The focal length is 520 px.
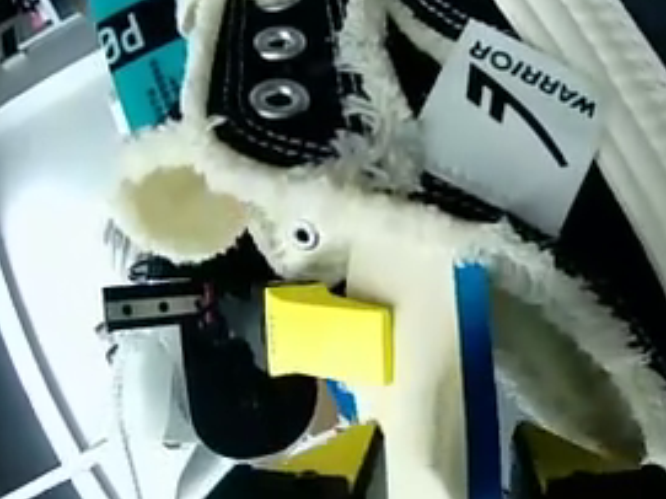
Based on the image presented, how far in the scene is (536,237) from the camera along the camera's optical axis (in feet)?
0.30

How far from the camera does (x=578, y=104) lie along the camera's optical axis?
9.2 centimetres

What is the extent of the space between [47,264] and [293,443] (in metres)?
2.81

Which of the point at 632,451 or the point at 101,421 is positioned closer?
the point at 632,451

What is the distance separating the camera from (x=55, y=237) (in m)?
2.57

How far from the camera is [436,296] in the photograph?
0.350 feet

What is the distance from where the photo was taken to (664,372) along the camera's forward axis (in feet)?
0.28

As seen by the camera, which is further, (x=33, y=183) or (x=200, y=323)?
(x=33, y=183)

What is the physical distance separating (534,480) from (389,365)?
0.06m

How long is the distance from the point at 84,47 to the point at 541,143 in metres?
3.08

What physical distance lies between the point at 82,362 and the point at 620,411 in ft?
9.69

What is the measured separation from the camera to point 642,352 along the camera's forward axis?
85 millimetres

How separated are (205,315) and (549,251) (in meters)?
0.16

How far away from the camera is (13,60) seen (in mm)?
2442

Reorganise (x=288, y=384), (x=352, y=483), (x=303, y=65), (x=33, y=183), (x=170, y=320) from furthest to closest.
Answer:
(x=33, y=183), (x=288, y=384), (x=170, y=320), (x=303, y=65), (x=352, y=483)

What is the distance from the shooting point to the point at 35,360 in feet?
8.09

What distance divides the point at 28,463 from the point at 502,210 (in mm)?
3049

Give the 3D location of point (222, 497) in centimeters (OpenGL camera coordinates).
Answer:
(-2.0, -4.1, -7.7)

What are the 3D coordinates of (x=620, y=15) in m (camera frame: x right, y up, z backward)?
(0.065, 0.055, -0.097)

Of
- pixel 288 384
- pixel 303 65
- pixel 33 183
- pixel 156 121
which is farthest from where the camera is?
pixel 33 183

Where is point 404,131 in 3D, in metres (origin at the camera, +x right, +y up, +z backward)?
(0.014, 0.023, -0.098)

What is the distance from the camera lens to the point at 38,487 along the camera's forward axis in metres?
1.26

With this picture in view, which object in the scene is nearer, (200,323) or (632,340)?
(632,340)
